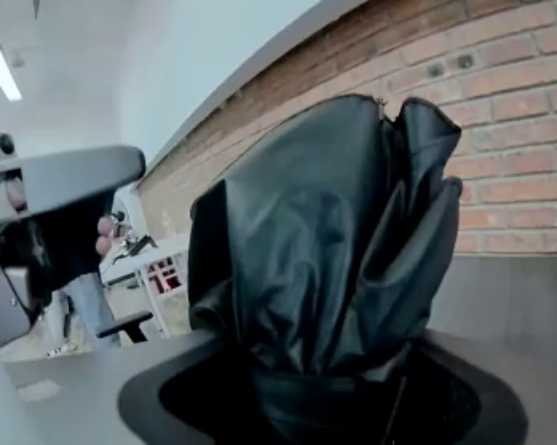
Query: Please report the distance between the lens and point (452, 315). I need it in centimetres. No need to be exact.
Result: 31 centimetres
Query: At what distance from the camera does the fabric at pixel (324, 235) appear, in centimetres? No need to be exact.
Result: 8 centimetres
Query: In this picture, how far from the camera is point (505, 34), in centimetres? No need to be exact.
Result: 26 centimetres
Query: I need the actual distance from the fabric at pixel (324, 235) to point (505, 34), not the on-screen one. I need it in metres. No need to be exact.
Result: 0.59 metres
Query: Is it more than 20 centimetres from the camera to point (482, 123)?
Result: yes
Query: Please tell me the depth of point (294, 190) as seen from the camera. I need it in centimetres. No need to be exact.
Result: 8 centimetres
